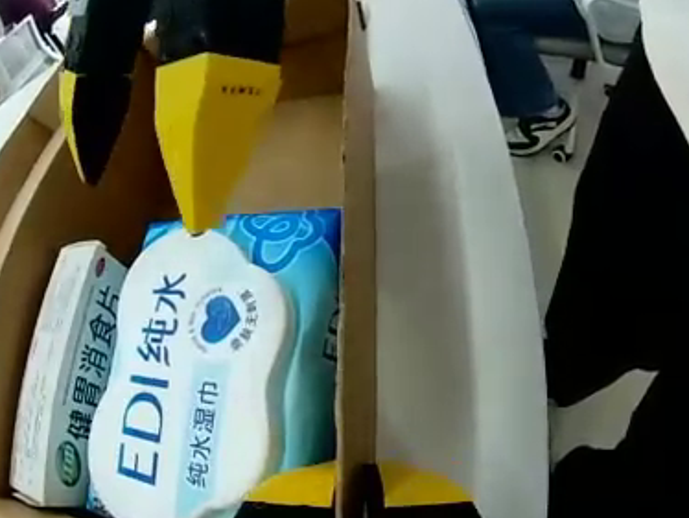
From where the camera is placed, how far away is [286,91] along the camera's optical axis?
10.56 inches

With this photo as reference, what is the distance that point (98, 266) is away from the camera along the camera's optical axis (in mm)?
151

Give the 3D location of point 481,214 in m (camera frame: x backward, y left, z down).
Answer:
(-0.199, -0.073, -0.025)

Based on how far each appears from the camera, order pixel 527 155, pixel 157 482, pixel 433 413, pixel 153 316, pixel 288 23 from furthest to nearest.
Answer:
pixel 527 155 > pixel 288 23 > pixel 433 413 > pixel 153 316 > pixel 157 482

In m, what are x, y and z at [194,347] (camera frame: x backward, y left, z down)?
(-0.119, 0.049, 0.028)

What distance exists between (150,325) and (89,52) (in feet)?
0.351

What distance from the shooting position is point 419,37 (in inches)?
11.90

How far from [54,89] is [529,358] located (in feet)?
1.311

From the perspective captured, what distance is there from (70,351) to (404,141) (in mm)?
215

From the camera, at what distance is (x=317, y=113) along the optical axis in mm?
260

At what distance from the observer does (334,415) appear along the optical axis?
12.3 centimetres

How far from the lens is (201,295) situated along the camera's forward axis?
12.8 cm

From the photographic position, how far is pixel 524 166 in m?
1.120

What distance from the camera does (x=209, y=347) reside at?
0.118m

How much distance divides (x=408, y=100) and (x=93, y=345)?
0.242 m

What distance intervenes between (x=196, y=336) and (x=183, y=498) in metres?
0.053

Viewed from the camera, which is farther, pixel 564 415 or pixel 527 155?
pixel 527 155

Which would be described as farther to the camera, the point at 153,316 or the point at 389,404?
the point at 389,404

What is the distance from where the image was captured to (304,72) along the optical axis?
0.833 ft

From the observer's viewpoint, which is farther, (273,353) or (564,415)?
(564,415)

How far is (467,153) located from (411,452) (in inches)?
6.66

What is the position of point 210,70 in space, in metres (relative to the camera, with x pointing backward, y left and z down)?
(-0.075, 0.029, -0.042)

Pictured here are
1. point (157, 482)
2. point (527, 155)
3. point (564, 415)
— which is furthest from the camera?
point (527, 155)
